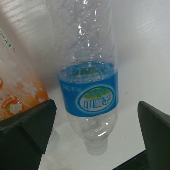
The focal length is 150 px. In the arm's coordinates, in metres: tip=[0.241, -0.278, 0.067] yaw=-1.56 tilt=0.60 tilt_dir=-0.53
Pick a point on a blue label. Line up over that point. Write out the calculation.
Blue label: pixel (88, 92)
Where the gripper would land: (95, 102)
Error right in the image ≈ -0.006 m
Error up in the image ≈ 0.012 m
Image right, in the arm's axes = (cos(yaw), sin(yaw)) = (cos(-1.56), sin(-1.56)) = (0.011, -1.000)
Image up, in the arm's axes = (-sin(yaw), cos(yaw)) = (1.000, 0.011)
Move = error right * image right + error up * image up = -0.006 * (0.011, -1.000) + 0.012 * (1.000, 0.011) = (0.012, 0.006) m
Goal = tip + move = (0.241, -0.278) + (0.012, 0.006) = (0.253, -0.272) m
Length of the move = sqrt(0.012^2 + 0.006^2) = 0.013 m
Lined up already (within 0.02 m)? 0.013 < 0.02, so yes
